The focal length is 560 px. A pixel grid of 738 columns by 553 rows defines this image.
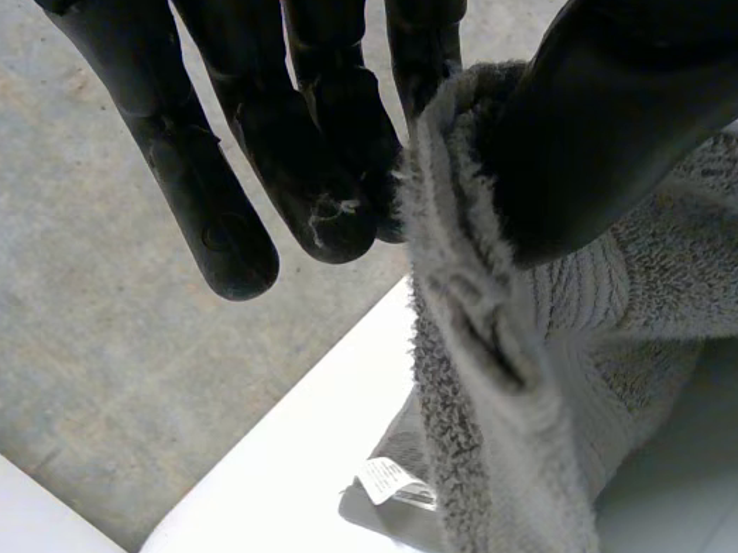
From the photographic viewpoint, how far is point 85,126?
61.6 centimetres

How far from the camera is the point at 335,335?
0.705m

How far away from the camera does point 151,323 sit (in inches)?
25.12

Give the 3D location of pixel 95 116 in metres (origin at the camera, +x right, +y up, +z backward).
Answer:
(-0.296, 0.173, -0.619)

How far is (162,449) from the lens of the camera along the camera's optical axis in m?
0.642

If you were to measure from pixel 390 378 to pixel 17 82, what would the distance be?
19.32 inches

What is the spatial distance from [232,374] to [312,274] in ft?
0.505

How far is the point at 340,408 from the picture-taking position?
22.31 inches

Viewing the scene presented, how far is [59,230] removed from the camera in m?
0.609

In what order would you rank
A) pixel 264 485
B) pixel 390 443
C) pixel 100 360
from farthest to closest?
pixel 100 360
pixel 264 485
pixel 390 443

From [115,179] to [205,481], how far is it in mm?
355

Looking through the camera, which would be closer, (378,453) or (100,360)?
(378,453)

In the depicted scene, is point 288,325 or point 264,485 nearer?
point 264,485

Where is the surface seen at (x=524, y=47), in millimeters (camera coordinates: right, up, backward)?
(225, 332, -792)

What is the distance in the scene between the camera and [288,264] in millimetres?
687

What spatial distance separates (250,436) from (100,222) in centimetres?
29.4

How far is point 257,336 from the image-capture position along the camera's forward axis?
0.676 m

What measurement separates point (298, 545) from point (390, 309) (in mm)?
308

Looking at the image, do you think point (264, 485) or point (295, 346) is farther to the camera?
point (295, 346)

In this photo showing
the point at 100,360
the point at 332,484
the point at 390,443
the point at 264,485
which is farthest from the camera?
the point at 100,360

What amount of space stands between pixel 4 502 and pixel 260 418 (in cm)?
25.7

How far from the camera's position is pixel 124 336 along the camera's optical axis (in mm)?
630

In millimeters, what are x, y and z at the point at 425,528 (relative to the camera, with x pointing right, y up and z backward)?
(30, -133, -287)
